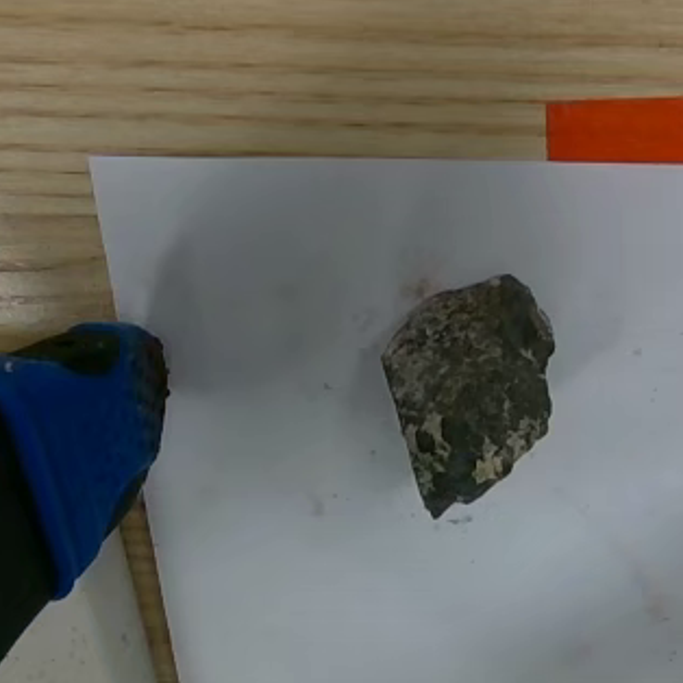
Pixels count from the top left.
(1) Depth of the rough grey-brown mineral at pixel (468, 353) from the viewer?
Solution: 10.4 cm
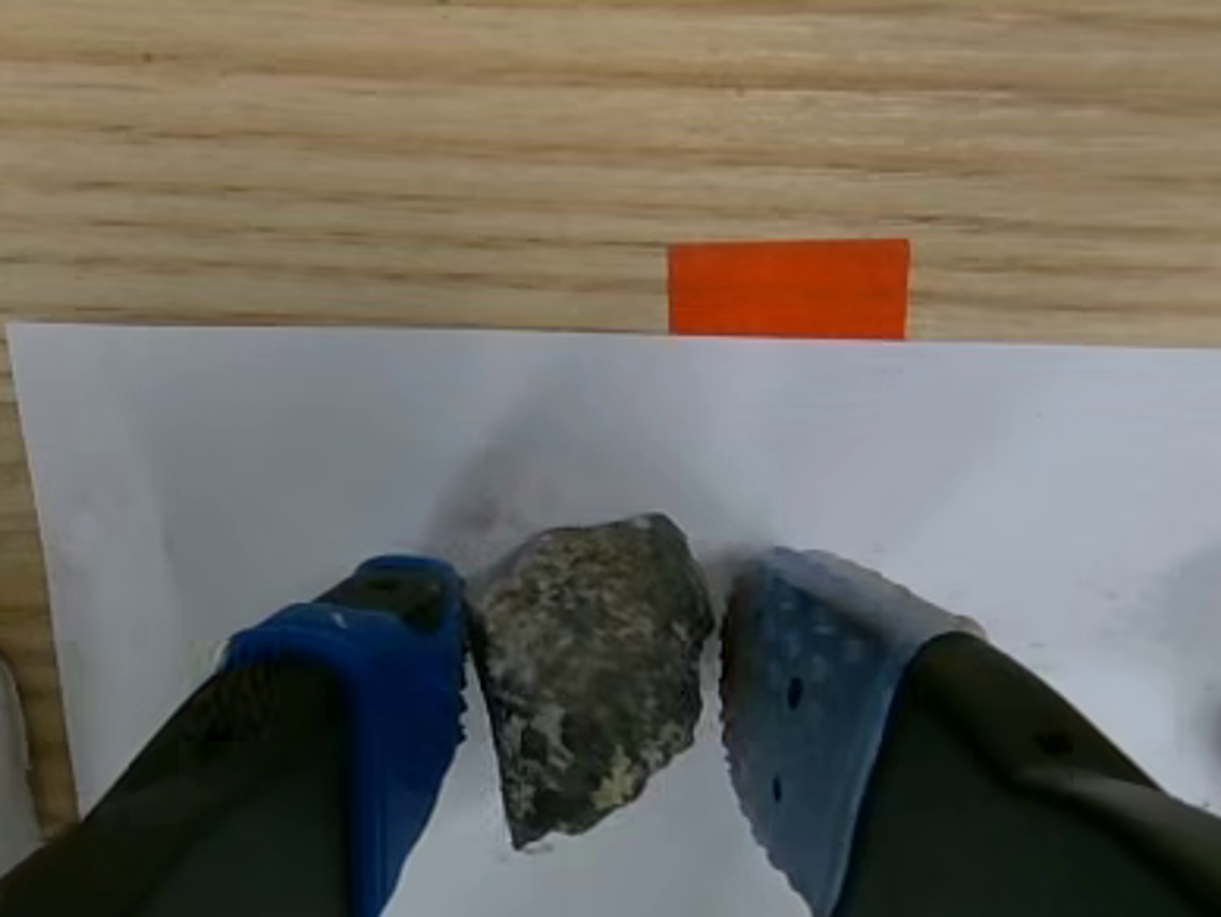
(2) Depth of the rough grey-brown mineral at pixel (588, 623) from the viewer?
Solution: 12.3 cm
